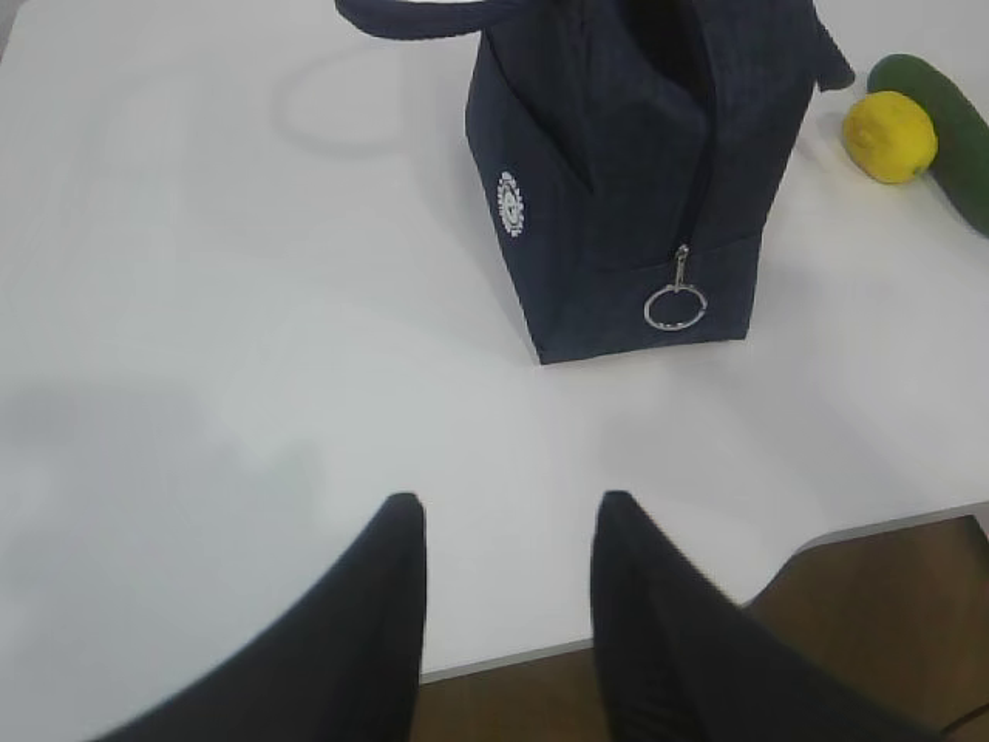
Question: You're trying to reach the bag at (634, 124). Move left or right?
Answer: Right

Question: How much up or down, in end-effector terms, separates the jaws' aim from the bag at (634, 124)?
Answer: 4.6 centimetres up

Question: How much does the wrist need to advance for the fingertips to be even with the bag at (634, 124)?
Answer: 21.6 centimetres

